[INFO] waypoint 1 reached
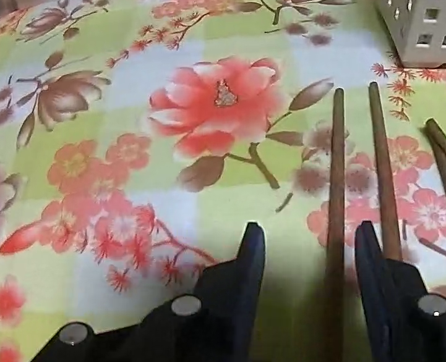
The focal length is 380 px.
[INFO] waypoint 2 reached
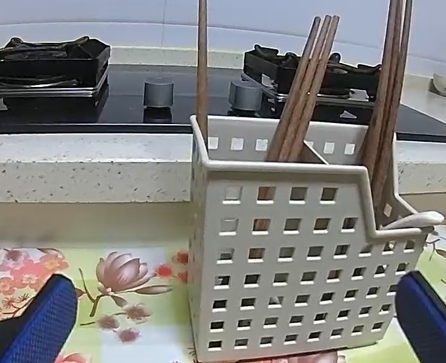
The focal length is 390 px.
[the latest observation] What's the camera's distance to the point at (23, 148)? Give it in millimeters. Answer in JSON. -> {"answer_mm": 310}
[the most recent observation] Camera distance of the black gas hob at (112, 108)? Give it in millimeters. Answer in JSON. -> {"answer_mm": 430}
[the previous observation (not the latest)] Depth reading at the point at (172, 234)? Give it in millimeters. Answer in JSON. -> {"answer_mm": 164}
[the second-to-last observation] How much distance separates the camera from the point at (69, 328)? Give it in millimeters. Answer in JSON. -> {"answer_mm": 81}
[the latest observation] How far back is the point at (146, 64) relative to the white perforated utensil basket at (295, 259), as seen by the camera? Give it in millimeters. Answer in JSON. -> {"answer_mm": 548}
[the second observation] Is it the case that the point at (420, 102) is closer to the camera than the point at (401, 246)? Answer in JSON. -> {"answer": false}
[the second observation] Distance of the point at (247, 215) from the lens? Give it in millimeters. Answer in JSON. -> {"answer_mm": 192}
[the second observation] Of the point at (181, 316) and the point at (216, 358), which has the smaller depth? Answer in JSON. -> {"answer": "point at (216, 358)"}
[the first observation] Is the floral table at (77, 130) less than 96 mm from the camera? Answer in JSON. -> {"answer": false}
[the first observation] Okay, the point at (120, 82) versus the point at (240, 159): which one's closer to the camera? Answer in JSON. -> {"answer": "point at (240, 159)"}
